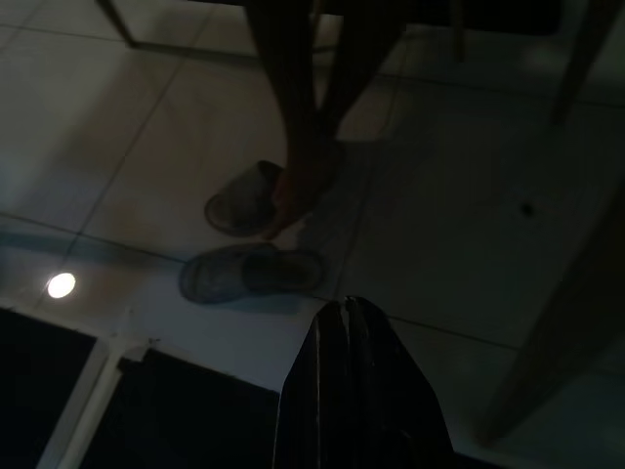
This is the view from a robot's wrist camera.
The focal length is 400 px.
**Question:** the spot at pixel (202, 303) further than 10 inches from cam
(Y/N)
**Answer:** Y

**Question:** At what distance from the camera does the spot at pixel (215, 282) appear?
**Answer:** approximately 26.4 inches

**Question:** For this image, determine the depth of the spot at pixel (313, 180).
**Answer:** approximately 28.4 inches

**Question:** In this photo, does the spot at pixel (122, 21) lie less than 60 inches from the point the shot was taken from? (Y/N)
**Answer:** Y

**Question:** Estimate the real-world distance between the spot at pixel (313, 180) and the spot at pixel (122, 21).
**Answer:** approximately 28.6 inches

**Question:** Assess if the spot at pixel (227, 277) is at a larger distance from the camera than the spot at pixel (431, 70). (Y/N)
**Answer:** N

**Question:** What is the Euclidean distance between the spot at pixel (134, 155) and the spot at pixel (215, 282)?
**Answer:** approximately 16.2 inches

